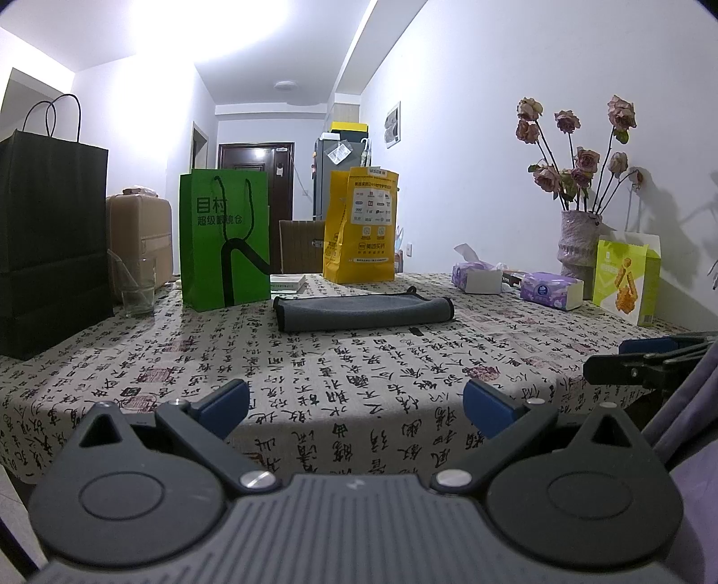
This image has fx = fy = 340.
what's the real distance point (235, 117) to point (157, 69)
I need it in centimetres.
218.0 centimetres.
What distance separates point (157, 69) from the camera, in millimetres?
2256 millimetres.
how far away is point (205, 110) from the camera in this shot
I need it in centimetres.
355.8 centimetres.
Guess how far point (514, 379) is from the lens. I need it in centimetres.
34.2 centimetres.
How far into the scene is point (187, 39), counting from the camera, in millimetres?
2166 millimetres.
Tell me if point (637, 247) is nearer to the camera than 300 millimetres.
Nope.
